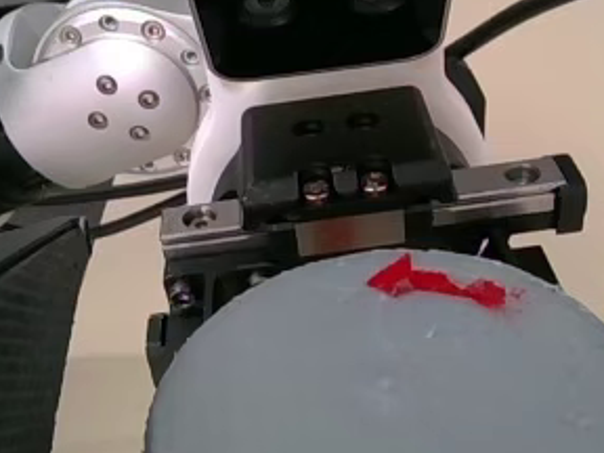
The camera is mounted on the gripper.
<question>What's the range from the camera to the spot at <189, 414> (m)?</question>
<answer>~0.082 meters.</answer>
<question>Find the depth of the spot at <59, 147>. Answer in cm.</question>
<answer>~23.8 centimeters.</answer>
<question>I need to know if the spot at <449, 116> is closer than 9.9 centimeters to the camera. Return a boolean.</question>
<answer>False</answer>
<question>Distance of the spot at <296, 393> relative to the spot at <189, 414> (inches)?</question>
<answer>~0.4 inches.</answer>
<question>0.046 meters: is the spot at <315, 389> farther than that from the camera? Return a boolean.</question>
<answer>True</answer>
